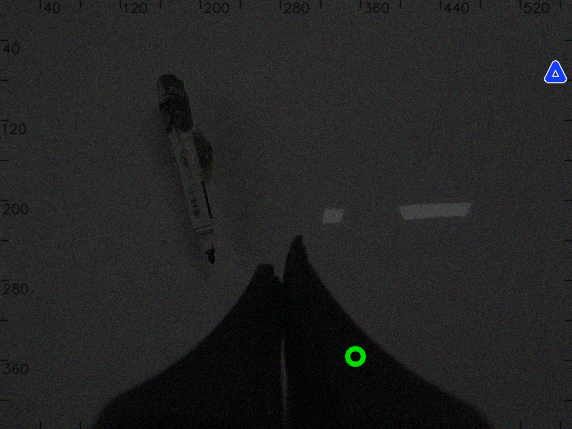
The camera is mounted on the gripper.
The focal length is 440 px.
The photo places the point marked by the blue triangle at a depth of 339 mm.
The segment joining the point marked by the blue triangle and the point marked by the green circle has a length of 351 mm.
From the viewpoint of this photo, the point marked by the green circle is 73 mm away.
